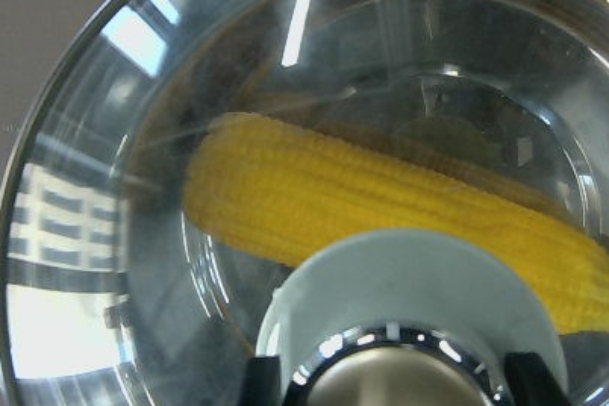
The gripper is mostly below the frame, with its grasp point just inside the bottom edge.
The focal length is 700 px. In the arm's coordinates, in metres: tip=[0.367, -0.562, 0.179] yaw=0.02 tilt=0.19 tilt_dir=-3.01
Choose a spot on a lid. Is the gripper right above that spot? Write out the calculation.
Lid: pixel (364, 118)
Where the gripper would land: (392, 392)
Offset right in the picture ≈ -0.022 m
Offset up in the picture ≈ 0.052 m
Picture right, in the arm's axes = (cos(yaw), sin(yaw)) = (cos(0.02), sin(0.02)) = (1.000, 0.020)
Picture up, in the arm's axes = (-sin(yaw), cos(yaw)) = (-0.020, 1.000)
Move = offset right × picture right + offset up × picture up = -0.022 × (1.000, 0.020) + 0.052 × (-0.020, 1.000) = (-0.023, 0.052) m
Goal = tip + move = (0.367, -0.562) + (-0.023, 0.052) = (0.344, -0.510) m
Length of the move = √((-0.023)² + 0.052²) = 0.057 m
Lined up (within 0.02 m)? 0.057 ≥ 0.02, so no
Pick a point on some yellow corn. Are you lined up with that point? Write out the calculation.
Yellow corn: pixel (277, 190)
Where the gripper would land: (392, 392)
Offset right in the picture ≈ -0.049 m
Offset up in the picture ≈ 0.030 m
Picture right, in the arm's axes = (cos(yaw), sin(yaw)) = (cos(0.02), sin(0.02)) = (1.000, 0.020)
Picture up, in the arm's axes = (-sin(yaw), cos(yaw)) = (-0.020, 1.000)
Move = offset right × picture right + offset up × picture up = -0.049 × (1.000, 0.020) + 0.030 × (-0.020, 1.000) = (-0.050, 0.029) m
Goal = tip + move = (0.367, -0.562) + (-0.050, 0.029) = (0.317, -0.533) m
Length of the move = √((-0.050)² + 0.029²) = 0.058 m
Lined up (within 0.02 m)? 0.058 ≥ 0.02, so no
